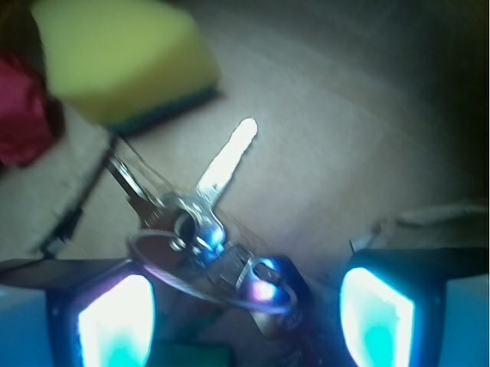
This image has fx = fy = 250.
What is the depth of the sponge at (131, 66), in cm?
7.5
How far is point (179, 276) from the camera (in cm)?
9.5
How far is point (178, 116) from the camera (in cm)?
9.9
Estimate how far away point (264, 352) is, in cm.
9.1
